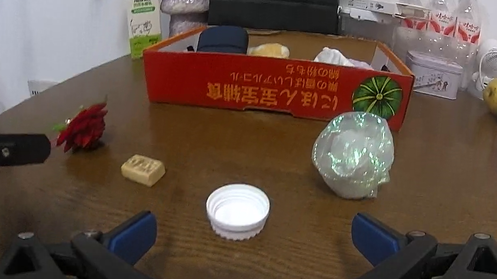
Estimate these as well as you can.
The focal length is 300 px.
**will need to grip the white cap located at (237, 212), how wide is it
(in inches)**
Somewhere near 1.6 inches.

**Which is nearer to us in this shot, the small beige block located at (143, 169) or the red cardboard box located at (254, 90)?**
Should be the small beige block.

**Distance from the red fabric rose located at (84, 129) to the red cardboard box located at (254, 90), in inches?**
My estimate is 7.6 inches.

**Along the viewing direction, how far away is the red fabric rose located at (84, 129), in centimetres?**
It's about 25.8 centimetres away.

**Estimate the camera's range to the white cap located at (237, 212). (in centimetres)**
That's 19.0 centimetres.

